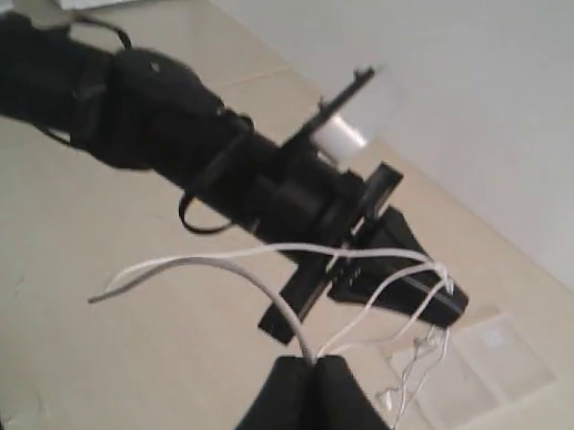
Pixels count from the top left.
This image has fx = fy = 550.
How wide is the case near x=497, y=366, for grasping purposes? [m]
0.102 m
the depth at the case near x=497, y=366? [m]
0.694 m
